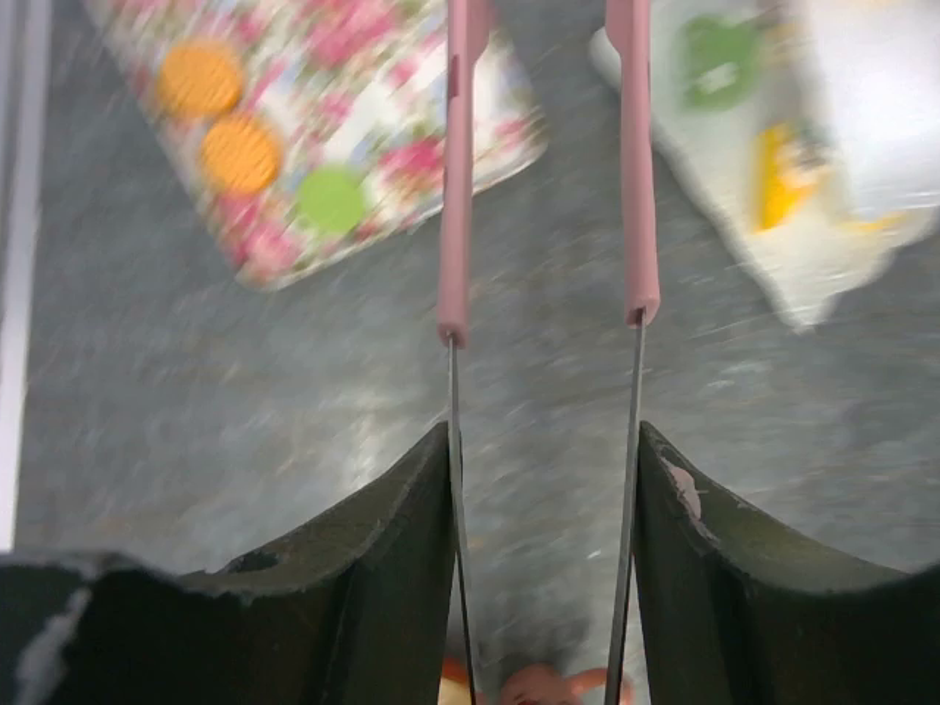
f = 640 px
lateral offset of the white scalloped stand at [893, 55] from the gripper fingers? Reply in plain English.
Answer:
The side-to-side move that centers the gripper on the white scalloped stand at [893, 55] is 18 centimetres to the right.
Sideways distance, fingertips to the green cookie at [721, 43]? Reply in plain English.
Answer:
To be in line with the green cookie at [721, 43], the fingertips should slide 11 centimetres to the right.
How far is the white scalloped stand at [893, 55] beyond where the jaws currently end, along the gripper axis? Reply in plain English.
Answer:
Depth-wise, along the approach, the white scalloped stand at [893, 55] lies in front of the fingers by 24 centimetres.
